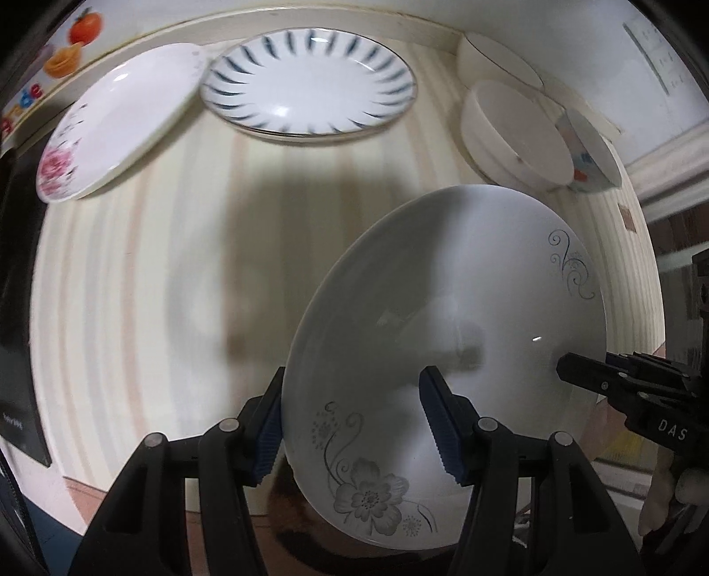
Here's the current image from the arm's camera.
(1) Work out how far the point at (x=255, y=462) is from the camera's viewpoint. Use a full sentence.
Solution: The image puts the point at (x=255, y=462) at a depth of 6.5 centimetres.
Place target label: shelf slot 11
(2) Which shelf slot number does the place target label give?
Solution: Shelf slot 11
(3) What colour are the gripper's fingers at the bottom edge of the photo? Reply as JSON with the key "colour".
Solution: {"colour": "black"}
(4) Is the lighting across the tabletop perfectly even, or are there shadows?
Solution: The lighting is uneven, with soft shadows falling across the tabletop.
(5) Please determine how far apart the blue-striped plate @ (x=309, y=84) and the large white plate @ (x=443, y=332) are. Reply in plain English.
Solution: Straight-line distance, the blue-striped plate @ (x=309, y=84) to the large white plate @ (x=443, y=332): 25.3 centimetres.
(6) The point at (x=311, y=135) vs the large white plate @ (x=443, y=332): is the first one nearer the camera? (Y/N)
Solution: N.
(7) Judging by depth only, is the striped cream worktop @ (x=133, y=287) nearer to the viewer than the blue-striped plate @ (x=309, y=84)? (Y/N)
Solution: Y.
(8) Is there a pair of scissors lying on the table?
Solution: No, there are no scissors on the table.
